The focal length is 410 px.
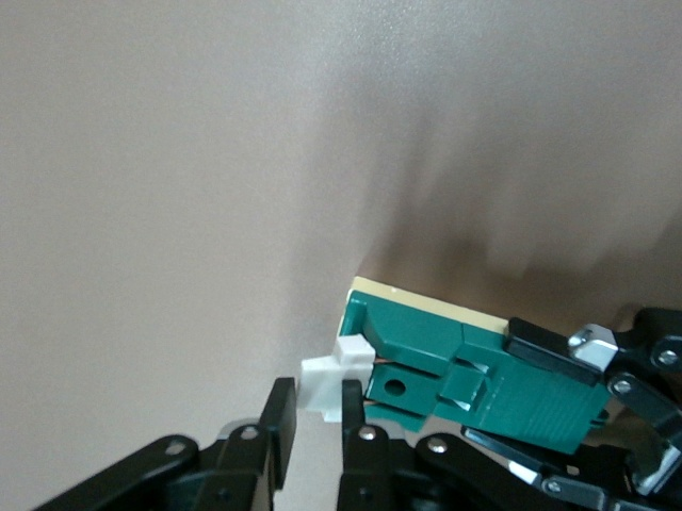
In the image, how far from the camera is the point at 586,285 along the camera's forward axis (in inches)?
7.35

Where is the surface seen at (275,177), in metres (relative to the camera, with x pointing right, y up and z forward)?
(-0.032, 0.038, 0.194)

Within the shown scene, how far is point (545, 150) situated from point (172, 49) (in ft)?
0.551

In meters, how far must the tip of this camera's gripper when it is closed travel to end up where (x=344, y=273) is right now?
0.067

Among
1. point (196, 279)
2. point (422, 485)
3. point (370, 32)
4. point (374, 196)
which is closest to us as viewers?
point (422, 485)

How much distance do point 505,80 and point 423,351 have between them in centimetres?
11.3

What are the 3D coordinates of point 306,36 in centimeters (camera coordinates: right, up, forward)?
(-1.6, 9.2, 17.1)

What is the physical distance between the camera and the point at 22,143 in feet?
0.694

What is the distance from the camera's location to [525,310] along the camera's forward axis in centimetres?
19.6

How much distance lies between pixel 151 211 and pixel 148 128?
0.041 metres

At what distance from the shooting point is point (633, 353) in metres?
0.153

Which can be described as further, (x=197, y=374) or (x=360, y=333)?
(x=197, y=374)

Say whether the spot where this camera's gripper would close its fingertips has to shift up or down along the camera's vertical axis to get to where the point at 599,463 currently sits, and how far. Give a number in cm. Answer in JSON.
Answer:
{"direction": "down", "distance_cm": 3.3}

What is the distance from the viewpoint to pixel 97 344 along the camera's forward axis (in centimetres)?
24.9

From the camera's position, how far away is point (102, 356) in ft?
0.826

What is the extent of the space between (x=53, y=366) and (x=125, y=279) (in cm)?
9.3

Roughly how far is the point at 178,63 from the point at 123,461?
0.162 m

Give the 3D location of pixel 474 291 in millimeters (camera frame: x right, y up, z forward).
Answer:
(62, -16, 197)

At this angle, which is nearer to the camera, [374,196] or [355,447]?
[355,447]

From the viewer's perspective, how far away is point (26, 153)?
0.213m

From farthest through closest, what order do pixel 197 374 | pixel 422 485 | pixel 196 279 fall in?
pixel 197 374 → pixel 196 279 → pixel 422 485

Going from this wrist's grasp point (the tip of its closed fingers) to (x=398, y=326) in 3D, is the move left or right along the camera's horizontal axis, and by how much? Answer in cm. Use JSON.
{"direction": "right", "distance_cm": 3.4}

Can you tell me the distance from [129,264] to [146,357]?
0.196ft

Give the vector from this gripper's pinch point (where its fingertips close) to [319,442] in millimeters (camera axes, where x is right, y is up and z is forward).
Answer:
(-4, -51, 82)

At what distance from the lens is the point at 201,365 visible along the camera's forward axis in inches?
9.49

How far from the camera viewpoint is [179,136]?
196mm

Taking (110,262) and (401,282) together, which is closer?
(401,282)
